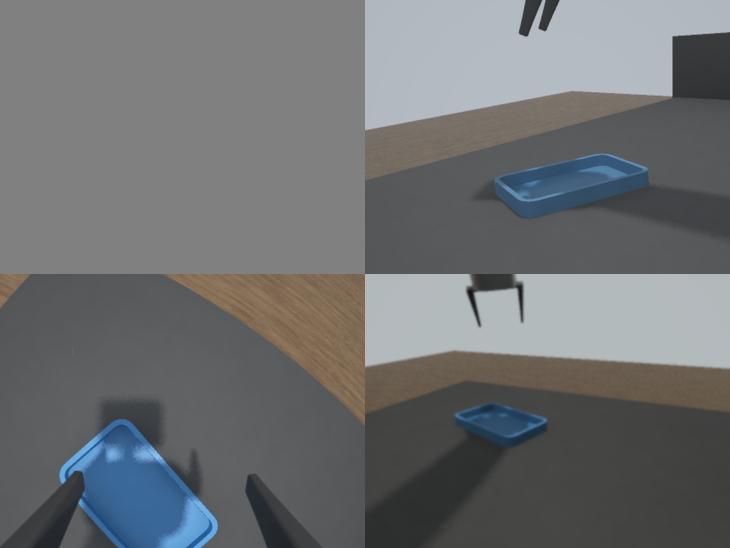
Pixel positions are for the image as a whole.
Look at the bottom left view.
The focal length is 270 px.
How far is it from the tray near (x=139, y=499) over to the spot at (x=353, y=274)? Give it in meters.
1.867 meters
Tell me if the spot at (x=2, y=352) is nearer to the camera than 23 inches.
yes
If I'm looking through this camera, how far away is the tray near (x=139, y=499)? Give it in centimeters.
The camera is 34.7 centimeters from the tray near (x=139, y=499).
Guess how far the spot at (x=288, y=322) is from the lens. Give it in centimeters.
It's about 118.3 centimeters away.
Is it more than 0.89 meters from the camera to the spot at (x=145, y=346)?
no
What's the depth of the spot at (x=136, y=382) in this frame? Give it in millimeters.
Approximately 379 millimeters.
